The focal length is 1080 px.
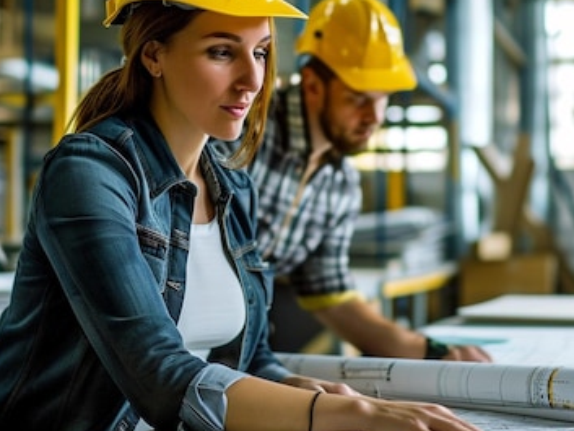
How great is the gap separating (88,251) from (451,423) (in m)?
0.48

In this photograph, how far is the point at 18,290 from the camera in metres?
1.48

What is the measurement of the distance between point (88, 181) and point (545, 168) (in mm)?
10401

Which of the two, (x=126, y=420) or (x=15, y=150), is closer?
(x=126, y=420)

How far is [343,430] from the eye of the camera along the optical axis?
123 centimetres

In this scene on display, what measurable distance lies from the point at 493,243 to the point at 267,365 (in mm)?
5877

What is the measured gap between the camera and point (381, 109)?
286cm

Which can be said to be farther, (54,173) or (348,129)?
(348,129)

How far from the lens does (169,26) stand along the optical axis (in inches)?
61.4

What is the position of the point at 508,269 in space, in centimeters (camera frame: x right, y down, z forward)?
(147, 36, 717)

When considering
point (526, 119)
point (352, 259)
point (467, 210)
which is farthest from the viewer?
point (526, 119)

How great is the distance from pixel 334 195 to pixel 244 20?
1311mm

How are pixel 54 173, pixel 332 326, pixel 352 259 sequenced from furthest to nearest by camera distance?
1. pixel 352 259
2. pixel 332 326
3. pixel 54 173

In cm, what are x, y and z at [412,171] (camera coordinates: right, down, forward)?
(164, -58, 1415)

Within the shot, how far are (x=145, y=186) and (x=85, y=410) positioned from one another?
1.01 feet

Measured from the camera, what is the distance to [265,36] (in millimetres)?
1581

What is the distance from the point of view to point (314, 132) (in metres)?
2.80

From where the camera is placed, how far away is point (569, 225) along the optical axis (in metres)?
12.6

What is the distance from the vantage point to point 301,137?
278 centimetres

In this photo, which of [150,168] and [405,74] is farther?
[405,74]

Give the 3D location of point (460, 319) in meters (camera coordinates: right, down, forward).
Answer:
(0.46, 0.27, 2.84)

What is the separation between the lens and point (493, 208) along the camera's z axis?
8369mm

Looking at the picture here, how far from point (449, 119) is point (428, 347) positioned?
5.45 metres
